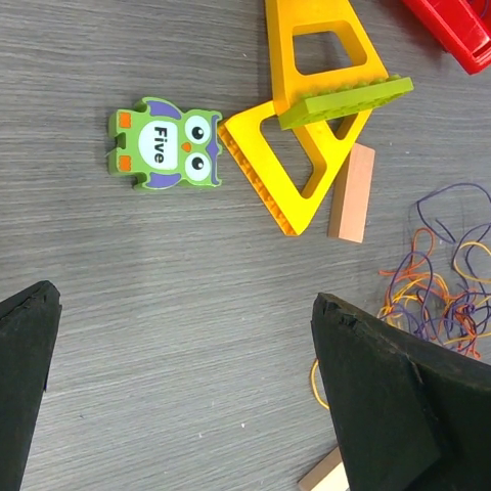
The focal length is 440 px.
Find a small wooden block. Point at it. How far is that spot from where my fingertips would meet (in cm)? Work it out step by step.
Where the fingertips would meet: pixel (185, 301), depth ≈ 14.9 cm
Small wooden block: pixel (352, 184), depth ≈ 34.1 cm
Forward = object depth - fingertip depth = 34.1 - 14.9 = 19.2 cm
Right of the fingertips ≈ 12.5 cm
Down from the fingertips ≈ -6.6 cm
Distance = √(forward² + right² + down²) = √(19.2² + 12.5² + (-6.6)²) = 23.8 cm
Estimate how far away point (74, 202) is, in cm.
26.3
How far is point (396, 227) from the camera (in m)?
0.381
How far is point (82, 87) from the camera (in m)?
0.263
